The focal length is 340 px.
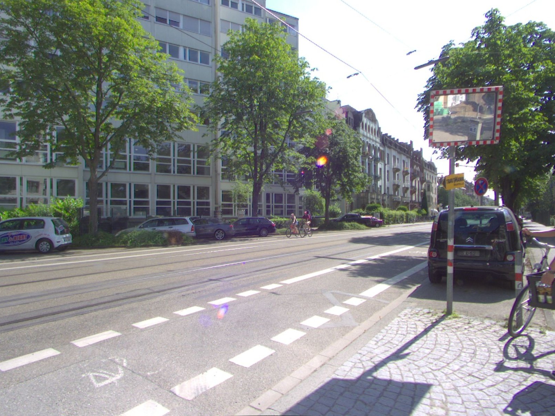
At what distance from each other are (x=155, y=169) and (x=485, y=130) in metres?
26.7

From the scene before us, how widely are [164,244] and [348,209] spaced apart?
4343 cm

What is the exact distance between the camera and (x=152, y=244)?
16370mm

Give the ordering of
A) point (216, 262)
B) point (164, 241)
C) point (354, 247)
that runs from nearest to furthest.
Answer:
point (216, 262), point (354, 247), point (164, 241)

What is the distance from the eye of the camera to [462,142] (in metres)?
4.56

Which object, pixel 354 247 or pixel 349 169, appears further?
pixel 349 169

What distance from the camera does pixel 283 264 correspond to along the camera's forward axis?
10009 mm

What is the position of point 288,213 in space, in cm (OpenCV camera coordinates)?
(133, 65, 4378)

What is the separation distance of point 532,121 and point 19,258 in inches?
751

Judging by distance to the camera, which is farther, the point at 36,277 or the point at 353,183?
the point at 353,183

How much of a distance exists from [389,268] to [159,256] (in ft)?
25.1

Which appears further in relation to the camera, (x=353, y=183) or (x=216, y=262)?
(x=353, y=183)

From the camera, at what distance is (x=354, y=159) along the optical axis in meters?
40.1

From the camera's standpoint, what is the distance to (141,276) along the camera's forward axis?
7796 millimetres

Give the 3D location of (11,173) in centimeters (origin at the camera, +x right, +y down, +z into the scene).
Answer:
(-1863, -233, 2351)

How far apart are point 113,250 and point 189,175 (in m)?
17.5

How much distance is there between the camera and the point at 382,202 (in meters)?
64.3

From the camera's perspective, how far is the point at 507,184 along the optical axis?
28.4 m

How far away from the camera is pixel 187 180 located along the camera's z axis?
3109 centimetres

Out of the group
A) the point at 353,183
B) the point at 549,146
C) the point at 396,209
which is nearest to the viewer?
the point at 549,146

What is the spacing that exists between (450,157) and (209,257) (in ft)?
99.0

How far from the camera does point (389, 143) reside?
76.8 m

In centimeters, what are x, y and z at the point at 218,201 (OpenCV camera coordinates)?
(-644, -62, 3669)
